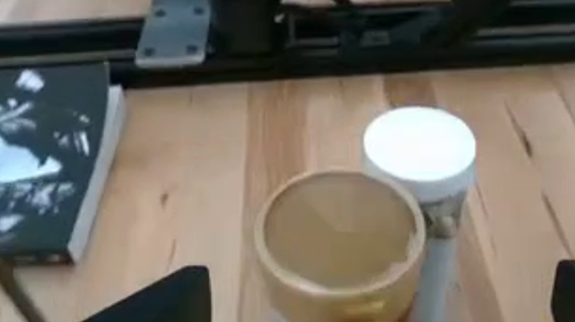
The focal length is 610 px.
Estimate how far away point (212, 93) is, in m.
0.447
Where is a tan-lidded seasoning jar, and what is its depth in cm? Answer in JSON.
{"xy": [340, 228], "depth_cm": 21.2}
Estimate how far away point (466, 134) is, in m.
0.246
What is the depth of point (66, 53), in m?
0.475
